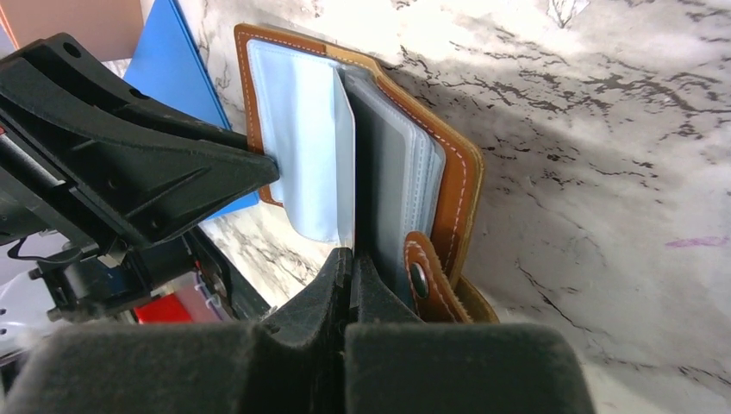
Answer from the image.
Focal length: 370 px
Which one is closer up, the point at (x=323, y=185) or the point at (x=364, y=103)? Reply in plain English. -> From the camera's viewpoint, the closer of the point at (x=323, y=185) and the point at (x=364, y=103) is the point at (x=364, y=103).
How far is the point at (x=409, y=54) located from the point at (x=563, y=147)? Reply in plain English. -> The direct distance between the point at (x=409, y=54) and the point at (x=563, y=147) works out to 6 centimeters.
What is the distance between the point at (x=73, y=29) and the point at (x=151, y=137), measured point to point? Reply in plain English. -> The actual distance between the point at (x=73, y=29) and the point at (x=151, y=137) is close to 20 centimeters.
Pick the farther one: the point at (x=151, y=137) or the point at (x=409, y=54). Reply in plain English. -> When the point at (x=151, y=137) and the point at (x=409, y=54) are compared by camera distance, the farther is the point at (x=151, y=137).
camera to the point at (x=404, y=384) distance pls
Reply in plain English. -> From where the picture was taken, the point at (x=404, y=384) is about 3 centimeters away.
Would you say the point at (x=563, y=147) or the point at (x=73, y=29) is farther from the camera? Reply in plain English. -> For the point at (x=563, y=147) versus the point at (x=73, y=29), the deeper object is the point at (x=73, y=29).
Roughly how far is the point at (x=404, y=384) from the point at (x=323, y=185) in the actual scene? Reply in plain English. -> The direct distance between the point at (x=404, y=384) and the point at (x=323, y=185) works out to 16 centimeters.
